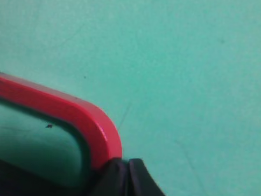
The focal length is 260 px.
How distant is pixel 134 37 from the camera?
119mm

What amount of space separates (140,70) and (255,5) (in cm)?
5.4

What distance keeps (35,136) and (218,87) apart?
0.087m

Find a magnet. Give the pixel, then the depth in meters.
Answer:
[94, 125], 0.113 meters

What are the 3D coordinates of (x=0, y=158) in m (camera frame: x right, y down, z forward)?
(-0.065, 0.030, 0.131)

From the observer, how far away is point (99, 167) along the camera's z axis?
11.4cm

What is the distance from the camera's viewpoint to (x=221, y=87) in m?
0.114

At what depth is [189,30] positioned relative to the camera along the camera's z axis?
4.54 inches

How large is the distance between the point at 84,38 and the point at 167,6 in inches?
1.58

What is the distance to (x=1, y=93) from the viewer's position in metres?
0.120

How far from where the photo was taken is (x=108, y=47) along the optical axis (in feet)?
0.397

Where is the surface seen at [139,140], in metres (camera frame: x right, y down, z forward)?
(0.004, 0.020, 0.121)

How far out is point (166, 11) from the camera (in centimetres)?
11.7

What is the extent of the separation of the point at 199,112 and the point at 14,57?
0.091 metres

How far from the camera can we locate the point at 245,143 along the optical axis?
11.4 centimetres
